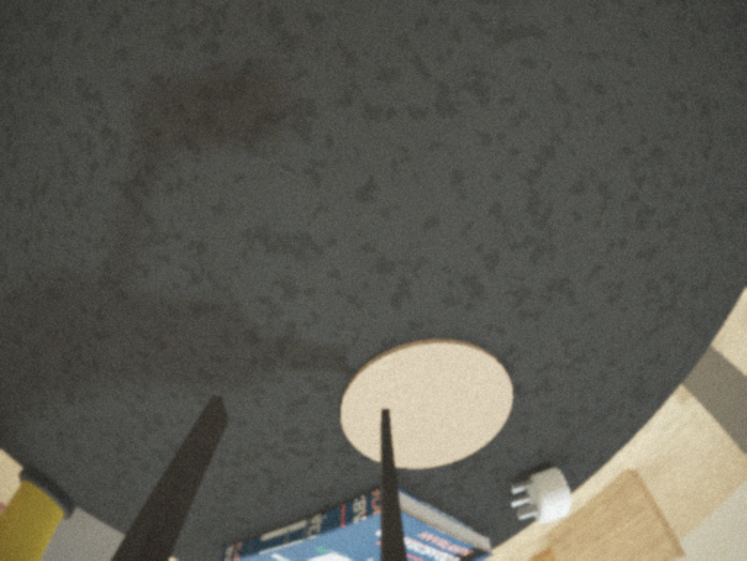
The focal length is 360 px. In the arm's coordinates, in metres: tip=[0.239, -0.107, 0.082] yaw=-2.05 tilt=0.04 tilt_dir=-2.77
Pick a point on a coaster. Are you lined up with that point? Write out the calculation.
Coaster: at (428, 402)
Where the gripper would land: (312, 357)
Error right in the image ~ 0.062 m
Error up in the image ~ -0.026 m
Image right, in the arm's axes = (cos(yaw), sin(yaw)) = (cos(-2.05), sin(-2.05)) = (-0.461, -0.887)
Image up, in the arm's axes = (-sin(yaw), cos(yaw)) = (0.887, -0.461)
Move = error right * image right + error up * image up = 0.062 * (-0.461, -0.887) + (-0.026) * (0.887, -0.461) = (-0.052, -0.043) m
Goal = tip + move = (0.239, -0.107) + (-0.052, -0.043) = (0.187, -0.150) m
Distance to move = sqrt((-0.052)**2 + (-0.043)**2) = 0.067 m
Lined up (within 0.02 m)? 0.067 >= 0.02, so no
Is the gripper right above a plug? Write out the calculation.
Plug: at (543, 495)
Where the gripper would land: (312, 357)
Error right in the image ~ 0.154 m
Error up in the image ~ -0.106 m
Image right, in the arm's axes = (cos(yaw), sin(yaw)) = (cos(-2.05), sin(-2.05)) = (-0.461, -0.887)
Image up, in the arm's axes = (-sin(yaw), cos(yaw)) = (0.887, -0.461)
Move = error right * image right + error up * image up = 0.154 * (-0.461, -0.887) + (-0.106) * (0.887, -0.461) = (-0.165, -0.088) m
Goal = tip + move = (0.239, -0.107) + (-0.165, -0.088) = (0.074, -0.195) m
Distance to move = sqrt((-0.165)**2 + (-0.088)**2) = 0.187 m
Lined up (within 0.02 m)? 0.187 >= 0.02, so no
